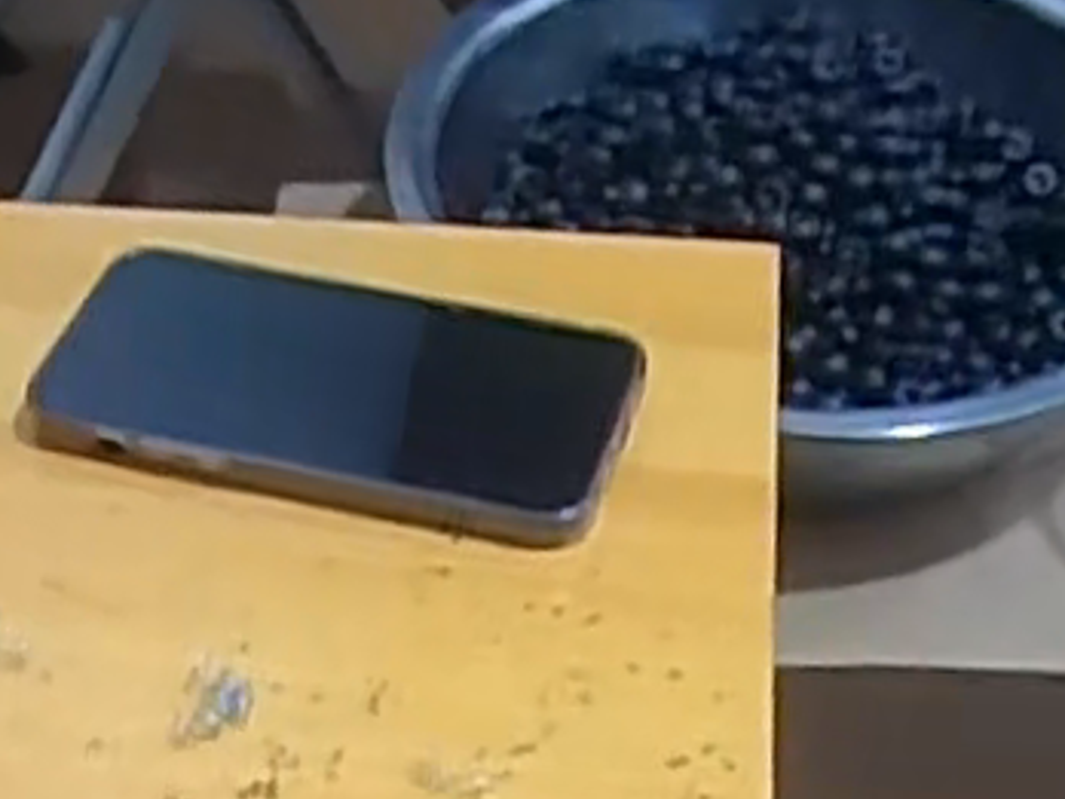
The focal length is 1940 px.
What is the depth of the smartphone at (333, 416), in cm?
50.0
